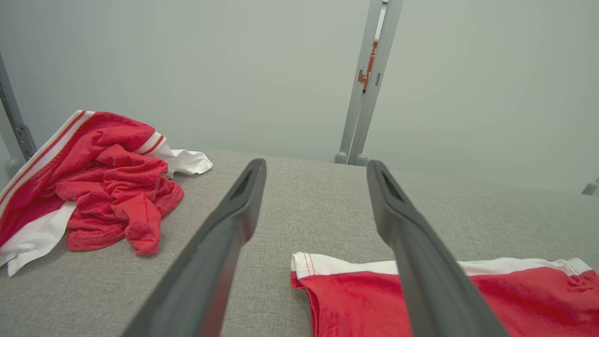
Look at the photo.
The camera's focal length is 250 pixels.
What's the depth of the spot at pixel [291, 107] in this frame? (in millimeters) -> 744 millimeters.
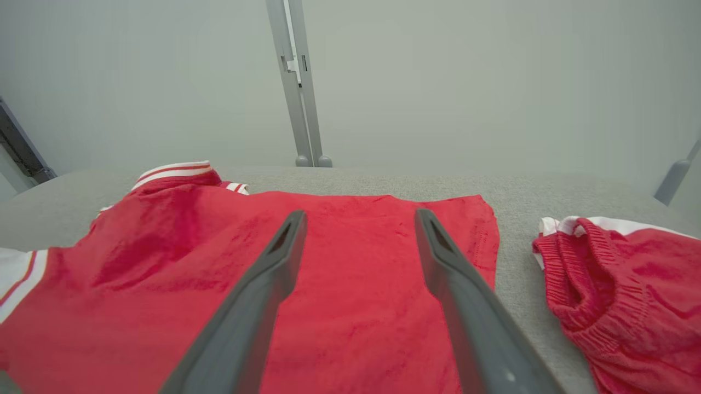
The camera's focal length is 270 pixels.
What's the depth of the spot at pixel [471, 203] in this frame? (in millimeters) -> 290 millimeters.
